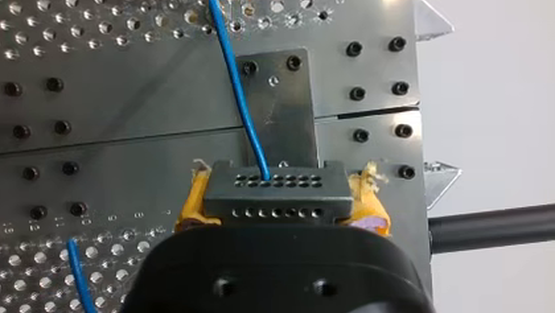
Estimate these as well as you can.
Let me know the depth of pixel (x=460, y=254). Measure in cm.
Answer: Roughly 33.3 centimeters from the viewpoint.
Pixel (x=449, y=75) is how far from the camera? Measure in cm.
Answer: Roughly 30.9 centimeters from the viewpoint.
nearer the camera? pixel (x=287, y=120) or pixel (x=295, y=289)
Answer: It looks like pixel (x=295, y=289) is nearer.
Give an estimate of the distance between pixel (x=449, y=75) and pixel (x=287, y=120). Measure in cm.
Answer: Looks like 13.5 centimeters.
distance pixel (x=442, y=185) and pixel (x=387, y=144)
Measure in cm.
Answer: About 5.9 centimeters.
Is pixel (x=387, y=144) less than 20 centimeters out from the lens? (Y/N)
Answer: N.
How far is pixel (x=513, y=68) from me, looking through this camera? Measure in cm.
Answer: The depth is 30.9 centimeters.
